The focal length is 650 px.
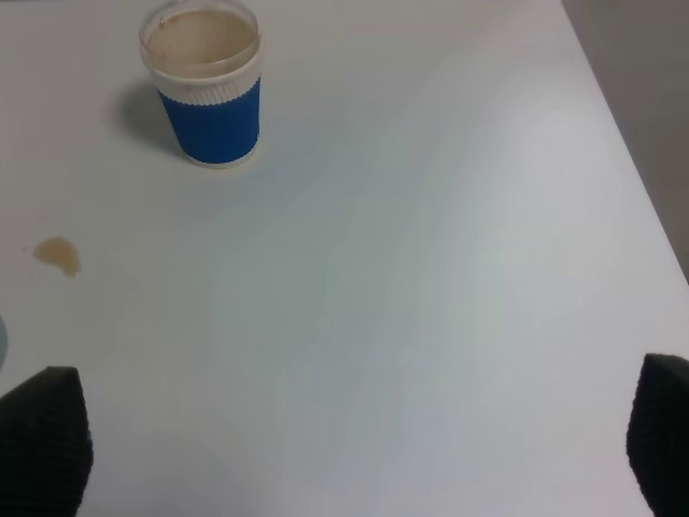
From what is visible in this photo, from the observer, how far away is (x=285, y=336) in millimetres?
378

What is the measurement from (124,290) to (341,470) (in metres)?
0.171

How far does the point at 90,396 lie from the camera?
35.2 centimetres

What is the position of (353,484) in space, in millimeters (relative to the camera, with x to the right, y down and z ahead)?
(6, 111, 327)

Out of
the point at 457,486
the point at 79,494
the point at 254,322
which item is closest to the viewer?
the point at 79,494

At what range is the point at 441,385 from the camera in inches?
14.23

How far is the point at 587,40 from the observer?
0.749 m

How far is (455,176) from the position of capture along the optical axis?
1.515 ft

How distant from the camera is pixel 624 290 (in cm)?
40.3

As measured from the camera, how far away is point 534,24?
578 millimetres

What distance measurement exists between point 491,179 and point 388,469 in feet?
0.735

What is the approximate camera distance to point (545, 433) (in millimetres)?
345

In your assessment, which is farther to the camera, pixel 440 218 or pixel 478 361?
pixel 440 218

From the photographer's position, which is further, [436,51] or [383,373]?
[436,51]

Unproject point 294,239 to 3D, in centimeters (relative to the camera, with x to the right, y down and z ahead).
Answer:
(-3.1, -1.5, 42.3)

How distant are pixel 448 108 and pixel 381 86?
0.057 m

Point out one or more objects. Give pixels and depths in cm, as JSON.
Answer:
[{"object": "blue ribbed sleeve", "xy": [215, 129], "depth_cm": 42.9}, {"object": "small brown spill", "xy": [57, 255], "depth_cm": 41.0}]

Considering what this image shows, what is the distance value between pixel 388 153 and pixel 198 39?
0.152 meters
